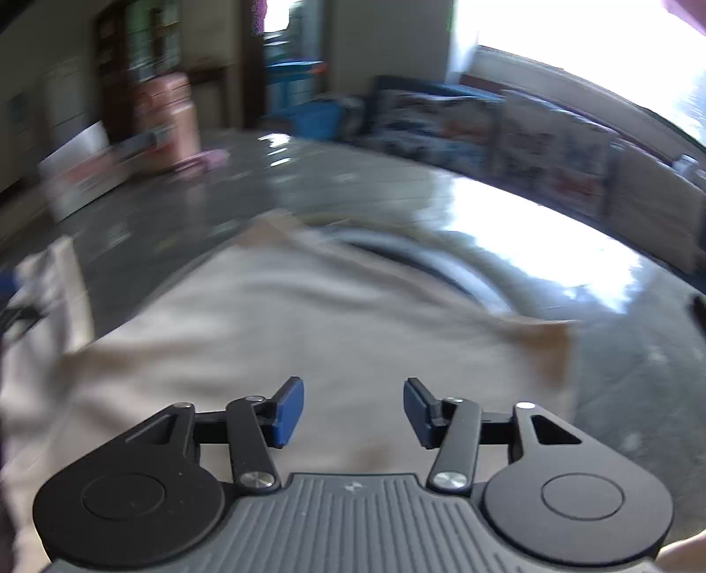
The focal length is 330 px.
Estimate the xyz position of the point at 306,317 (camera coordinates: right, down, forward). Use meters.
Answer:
(-0.030, 0.007, 0.205)

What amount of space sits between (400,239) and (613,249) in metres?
0.294

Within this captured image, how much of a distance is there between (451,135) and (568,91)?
3.941ft

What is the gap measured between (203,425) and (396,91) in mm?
1828

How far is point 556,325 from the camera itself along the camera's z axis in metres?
0.196

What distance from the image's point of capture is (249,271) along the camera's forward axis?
0.764ft

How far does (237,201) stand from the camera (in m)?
0.314

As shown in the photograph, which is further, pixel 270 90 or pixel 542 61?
pixel 270 90

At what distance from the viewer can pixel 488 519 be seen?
0.145 ft

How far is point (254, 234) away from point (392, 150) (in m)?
1.352

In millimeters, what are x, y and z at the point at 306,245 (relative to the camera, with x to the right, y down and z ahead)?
(-38, -49, 260)

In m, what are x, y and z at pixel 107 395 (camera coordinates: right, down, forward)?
(-0.137, 0.050, 0.140)

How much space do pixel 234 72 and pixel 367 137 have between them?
152.1 centimetres

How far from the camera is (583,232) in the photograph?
33.5 centimetres

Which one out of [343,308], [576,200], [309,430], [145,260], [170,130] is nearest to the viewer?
[309,430]

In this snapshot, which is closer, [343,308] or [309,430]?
[309,430]

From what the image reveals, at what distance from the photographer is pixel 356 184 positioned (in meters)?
0.356

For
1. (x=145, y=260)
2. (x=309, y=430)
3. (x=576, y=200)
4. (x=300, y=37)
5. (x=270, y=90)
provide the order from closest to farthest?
(x=309, y=430) → (x=145, y=260) → (x=576, y=200) → (x=270, y=90) → (x=300, y=37)

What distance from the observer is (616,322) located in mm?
219

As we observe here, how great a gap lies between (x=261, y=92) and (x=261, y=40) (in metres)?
0.475

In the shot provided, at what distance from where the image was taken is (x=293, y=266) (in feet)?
0.788

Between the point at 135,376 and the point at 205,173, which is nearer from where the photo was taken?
the point at 135,376

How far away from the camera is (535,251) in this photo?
286mm
